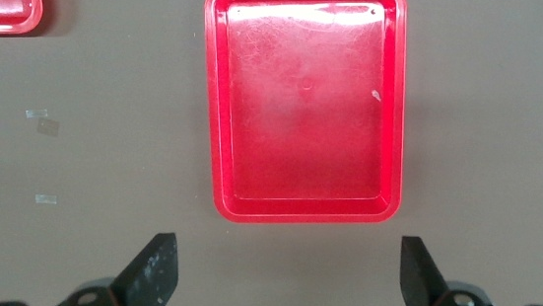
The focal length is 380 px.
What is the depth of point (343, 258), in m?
0.583
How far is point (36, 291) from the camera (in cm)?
59.5
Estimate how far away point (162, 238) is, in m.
0.140
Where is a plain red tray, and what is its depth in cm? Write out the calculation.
Position in the image: (307, 53)
Edges: (209, 100), (403, 100)
Apparent size = 403 − 209 = 194 px
Physical size ≈ 26.6 cm
Depth = focal length × physical size ÷ apparent size = 380 × 26.6 ÷ 194 = 52.1 cm
